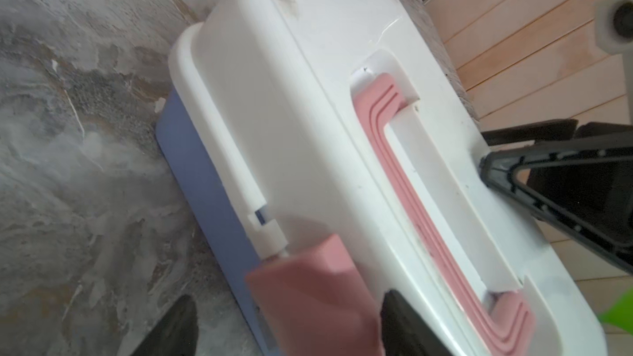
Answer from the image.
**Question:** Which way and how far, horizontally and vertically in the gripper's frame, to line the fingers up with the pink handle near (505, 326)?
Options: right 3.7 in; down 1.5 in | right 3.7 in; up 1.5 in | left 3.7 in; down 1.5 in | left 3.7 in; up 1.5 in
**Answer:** right 3.7 in; down 1.5 in

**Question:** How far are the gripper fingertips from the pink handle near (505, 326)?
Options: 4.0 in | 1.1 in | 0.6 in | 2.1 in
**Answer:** 4.0 in

